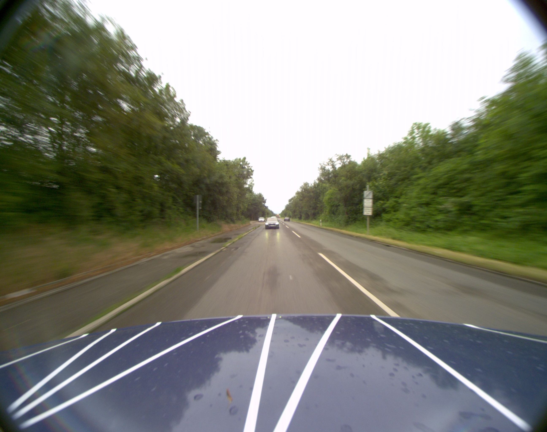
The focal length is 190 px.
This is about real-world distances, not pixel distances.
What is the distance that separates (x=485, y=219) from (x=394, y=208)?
6.98 meters

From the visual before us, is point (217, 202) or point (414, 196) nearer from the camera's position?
point (414, 196)

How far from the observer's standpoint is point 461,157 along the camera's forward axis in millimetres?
12237

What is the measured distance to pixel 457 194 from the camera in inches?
456

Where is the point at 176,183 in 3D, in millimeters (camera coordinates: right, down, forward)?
(-6519, -2296, 12836)

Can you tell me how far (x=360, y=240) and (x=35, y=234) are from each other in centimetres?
1533

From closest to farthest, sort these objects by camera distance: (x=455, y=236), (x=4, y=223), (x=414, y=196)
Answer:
(x=4, y=223)
(x=455, y=236)
(x=414, y=196)

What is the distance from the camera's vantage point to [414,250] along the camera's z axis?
861 cm

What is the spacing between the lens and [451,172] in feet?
38.3

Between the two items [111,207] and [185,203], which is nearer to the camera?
[111,207]

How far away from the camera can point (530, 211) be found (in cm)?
773

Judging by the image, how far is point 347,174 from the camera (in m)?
21.7

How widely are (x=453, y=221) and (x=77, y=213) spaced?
1720 cm

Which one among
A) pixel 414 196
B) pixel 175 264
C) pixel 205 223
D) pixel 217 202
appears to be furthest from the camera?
pixel 217 202

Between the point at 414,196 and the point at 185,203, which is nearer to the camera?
the point at 414,196

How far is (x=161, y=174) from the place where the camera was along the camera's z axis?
1044 cm

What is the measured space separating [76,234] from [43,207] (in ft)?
3.78

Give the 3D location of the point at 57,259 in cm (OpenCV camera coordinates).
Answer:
(-567, 108, 502)

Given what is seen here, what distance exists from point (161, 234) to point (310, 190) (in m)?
37.2

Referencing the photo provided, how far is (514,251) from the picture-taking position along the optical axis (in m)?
7.50

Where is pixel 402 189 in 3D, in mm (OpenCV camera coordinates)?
(10892, -2463, 16329)

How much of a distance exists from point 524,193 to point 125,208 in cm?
1740

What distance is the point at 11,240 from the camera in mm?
5000
